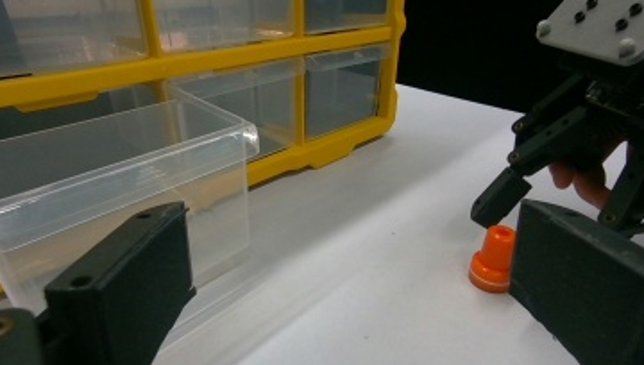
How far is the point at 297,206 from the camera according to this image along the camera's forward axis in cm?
32.2

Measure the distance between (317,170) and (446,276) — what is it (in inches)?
6.69

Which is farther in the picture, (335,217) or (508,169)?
(335,217)

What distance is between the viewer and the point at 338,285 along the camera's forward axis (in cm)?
24.3

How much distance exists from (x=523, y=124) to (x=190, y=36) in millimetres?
228

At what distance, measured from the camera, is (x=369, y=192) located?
34.7cm

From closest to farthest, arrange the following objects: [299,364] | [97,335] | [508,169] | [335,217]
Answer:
[97,335]
[299,364]
[508,169]
[335,217]

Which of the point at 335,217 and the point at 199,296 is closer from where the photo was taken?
the point at 199,296

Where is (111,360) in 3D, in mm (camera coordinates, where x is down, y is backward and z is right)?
(30, -64, -36)

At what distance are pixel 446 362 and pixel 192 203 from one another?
15.1cm

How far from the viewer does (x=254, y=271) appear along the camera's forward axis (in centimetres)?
25.1

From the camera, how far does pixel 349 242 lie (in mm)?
281

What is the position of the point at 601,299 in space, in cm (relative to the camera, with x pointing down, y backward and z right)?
(2.1, -6.9, 5.0)

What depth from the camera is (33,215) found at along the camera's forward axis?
0.428 ft

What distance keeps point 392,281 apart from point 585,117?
0.15 m

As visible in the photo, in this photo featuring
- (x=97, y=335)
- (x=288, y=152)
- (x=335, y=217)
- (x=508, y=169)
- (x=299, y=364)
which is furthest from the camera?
(x=288, y=152)

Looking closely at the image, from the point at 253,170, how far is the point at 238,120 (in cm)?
13.3

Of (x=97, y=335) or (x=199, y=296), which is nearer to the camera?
(x=97, y=335)

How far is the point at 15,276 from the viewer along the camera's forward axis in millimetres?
138

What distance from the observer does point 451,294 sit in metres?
0.24

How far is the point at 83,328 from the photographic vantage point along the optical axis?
0.06 meters

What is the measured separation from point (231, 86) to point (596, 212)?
0.31 meters

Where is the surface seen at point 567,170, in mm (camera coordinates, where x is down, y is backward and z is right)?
(-8, -256, 163)
